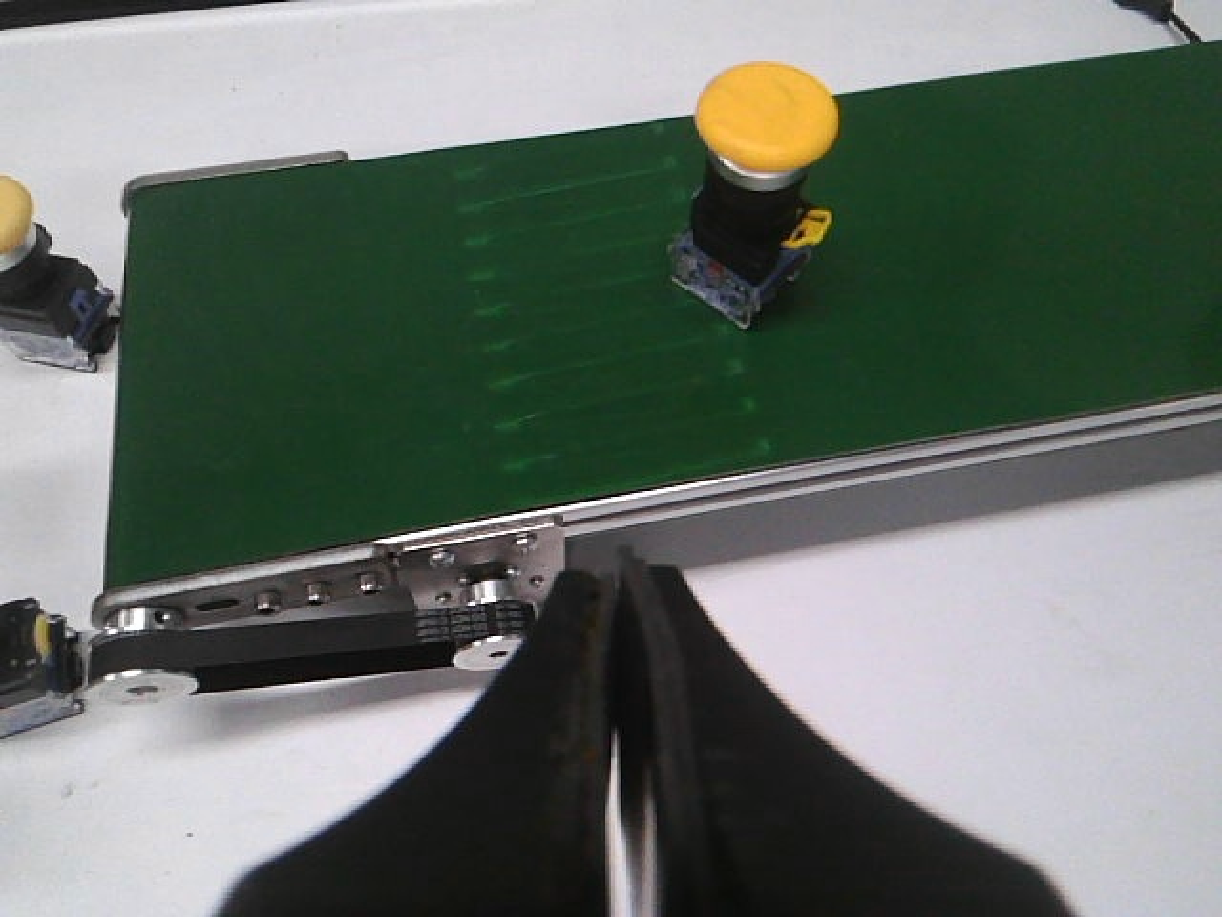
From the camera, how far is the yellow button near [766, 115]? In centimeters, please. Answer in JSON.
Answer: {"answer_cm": 24.7}
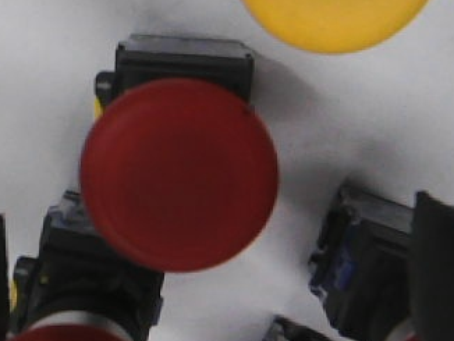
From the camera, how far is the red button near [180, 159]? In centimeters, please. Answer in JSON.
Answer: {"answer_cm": 12.9}
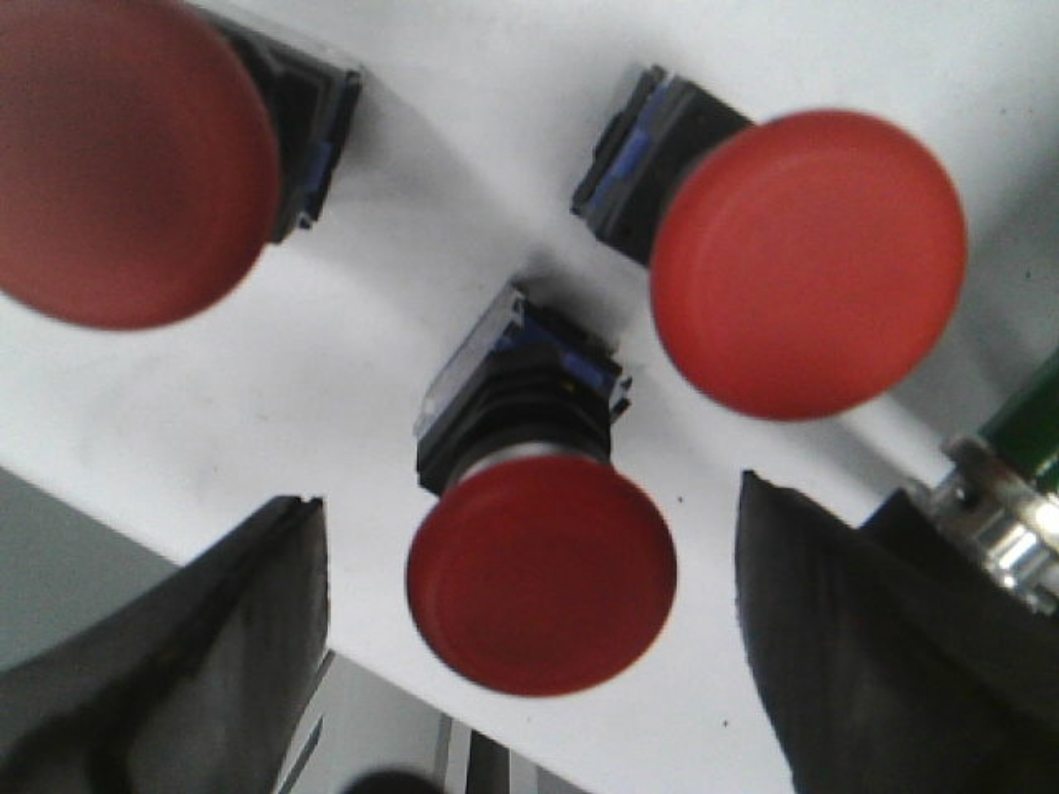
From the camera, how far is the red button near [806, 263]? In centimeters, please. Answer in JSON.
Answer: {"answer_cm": 9.6}
